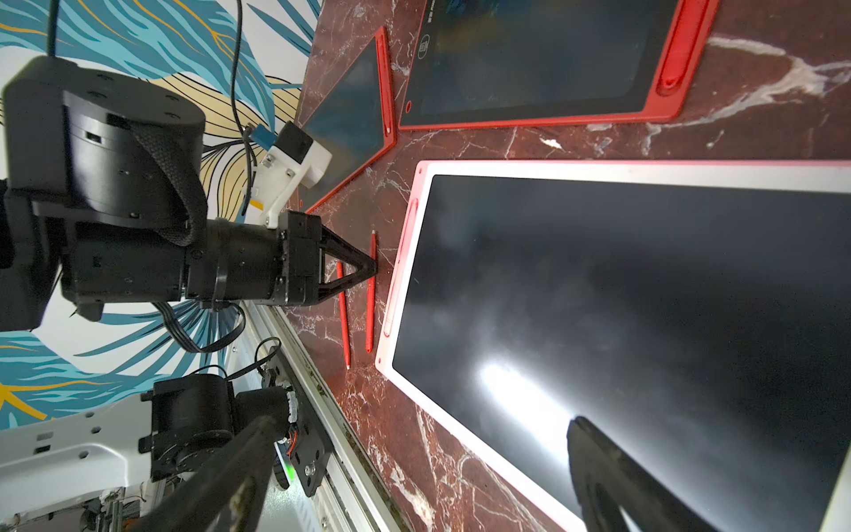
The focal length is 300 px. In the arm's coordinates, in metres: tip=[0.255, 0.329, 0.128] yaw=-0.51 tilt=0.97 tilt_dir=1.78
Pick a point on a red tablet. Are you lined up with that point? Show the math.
Red tablet: pixel (530, 60)
Going straight down, the gripper lands at: (553, 386)
Offset right in the image ~ 0.004 m
Offset up in the image ~ 0.199 m
Image right, in the arm's axes = (cos(yaw), sin(yaw)) = (cos(-0.51), sin(-0.51)) = (0.873, -0.488)
Image up, in the arm's axes = (-sin(yaw), cos(yaw)) = (0.488, 0.873)
Move = offset right * image right + offset up * image up = 0.004 * (0.873, -0.488) + 0.199 * (0.488, 0.873) = (0.101, 0.172) m
Target = tip + move = (0.255, 0.329) + (0.101, 0.172) = (0.356, 0.501) m
Distance to move = sqrt(0.101**2 + 0.172**2) = 0.199 m
Lined up (within 0.02 m)? 0.199 >= 0.02, so no
